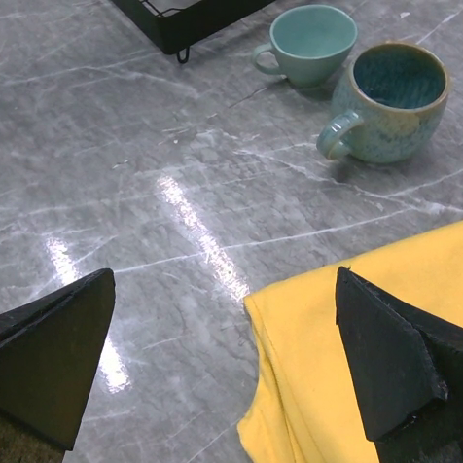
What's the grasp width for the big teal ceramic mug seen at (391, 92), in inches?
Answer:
3.9 inches
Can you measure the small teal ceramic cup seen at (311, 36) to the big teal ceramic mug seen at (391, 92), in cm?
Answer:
11.8 centimeters
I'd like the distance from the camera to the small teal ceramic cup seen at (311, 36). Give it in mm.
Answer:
448 millimeters
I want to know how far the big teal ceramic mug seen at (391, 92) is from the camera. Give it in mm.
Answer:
412 millimeters
